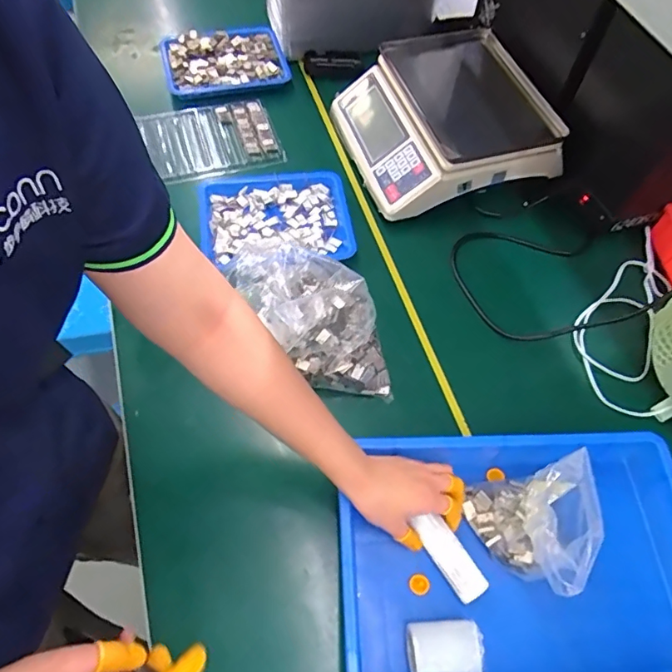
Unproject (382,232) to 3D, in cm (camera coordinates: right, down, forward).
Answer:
(7.3, -16.0, 80.1)

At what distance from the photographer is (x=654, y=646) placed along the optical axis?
525mm

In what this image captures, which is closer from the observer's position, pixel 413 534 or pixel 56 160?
pixel 56 160

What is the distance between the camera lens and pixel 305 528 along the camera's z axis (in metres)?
0.599

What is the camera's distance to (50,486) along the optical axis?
0.391 m

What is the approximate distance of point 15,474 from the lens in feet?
1.061

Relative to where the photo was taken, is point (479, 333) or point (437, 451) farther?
point (479, 333)

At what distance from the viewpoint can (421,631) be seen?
0.491 metres

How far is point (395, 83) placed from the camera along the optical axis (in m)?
0.832

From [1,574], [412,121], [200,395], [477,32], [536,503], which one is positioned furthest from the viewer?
[477,32]

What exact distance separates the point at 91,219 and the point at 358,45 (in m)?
0.889

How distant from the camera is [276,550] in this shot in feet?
1.920

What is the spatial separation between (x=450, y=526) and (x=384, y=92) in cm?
67.7

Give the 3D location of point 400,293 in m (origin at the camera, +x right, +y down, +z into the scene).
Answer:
(0.094, -0.062, 0.753)

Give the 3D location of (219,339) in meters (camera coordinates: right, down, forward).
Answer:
(-0.095, 0.003, 0.421)

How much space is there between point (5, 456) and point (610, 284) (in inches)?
29.88

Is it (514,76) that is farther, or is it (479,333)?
(514,76)

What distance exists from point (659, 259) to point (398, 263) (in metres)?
0.397

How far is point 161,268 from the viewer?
364 mm

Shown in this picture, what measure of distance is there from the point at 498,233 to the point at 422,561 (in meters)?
0.497

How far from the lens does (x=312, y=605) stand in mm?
556

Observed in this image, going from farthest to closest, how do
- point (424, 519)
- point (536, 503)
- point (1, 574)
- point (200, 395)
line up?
point (200, 395), point (424, 519), point (536, 503), point (1, 574)

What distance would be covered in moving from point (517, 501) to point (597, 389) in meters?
0.219
